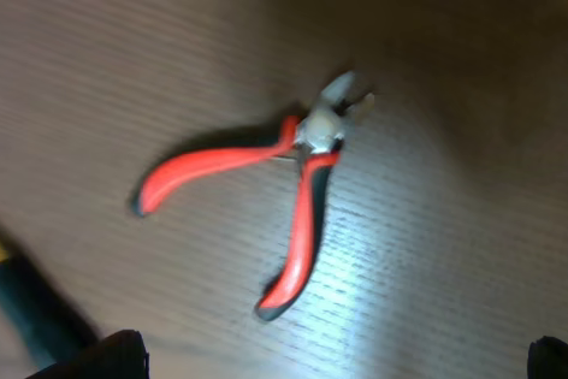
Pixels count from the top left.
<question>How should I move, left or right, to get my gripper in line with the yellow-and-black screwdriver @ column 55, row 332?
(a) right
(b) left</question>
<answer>b</answer>
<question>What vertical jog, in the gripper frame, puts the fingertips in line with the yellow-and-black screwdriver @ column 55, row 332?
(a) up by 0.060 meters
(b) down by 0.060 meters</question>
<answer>b</answer>
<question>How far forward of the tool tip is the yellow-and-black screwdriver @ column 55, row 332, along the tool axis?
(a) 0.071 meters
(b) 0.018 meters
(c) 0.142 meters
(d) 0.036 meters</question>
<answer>a</answer>
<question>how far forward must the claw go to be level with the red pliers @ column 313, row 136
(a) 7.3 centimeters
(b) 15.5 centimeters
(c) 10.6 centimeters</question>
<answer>a</answer>
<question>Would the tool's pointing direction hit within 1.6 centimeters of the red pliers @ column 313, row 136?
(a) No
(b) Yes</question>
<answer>a</answer>
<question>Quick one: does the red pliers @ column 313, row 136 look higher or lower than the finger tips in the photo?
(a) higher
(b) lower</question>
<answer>a</answer>
